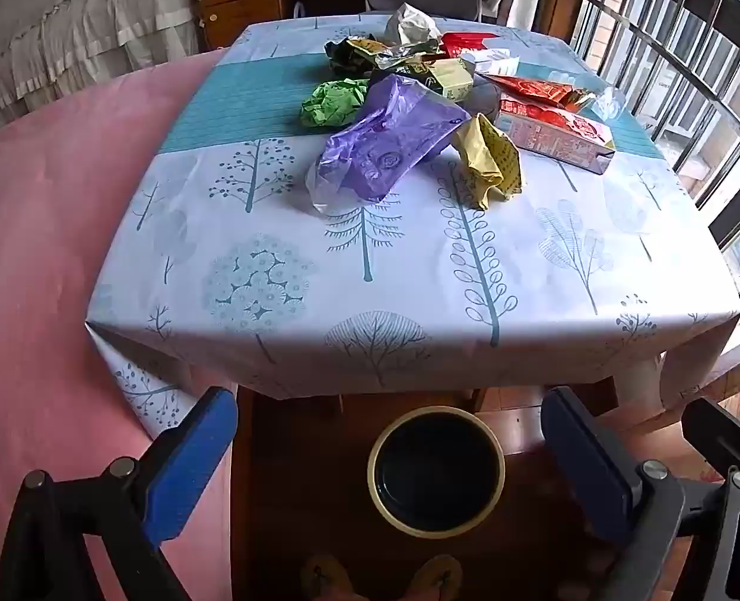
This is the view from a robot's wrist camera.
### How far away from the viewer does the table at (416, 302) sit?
25.5 centimetres

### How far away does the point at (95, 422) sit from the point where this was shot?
33.3 centimetres

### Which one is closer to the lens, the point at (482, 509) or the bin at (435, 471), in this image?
the point at (482, 509)

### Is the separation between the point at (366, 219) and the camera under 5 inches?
no

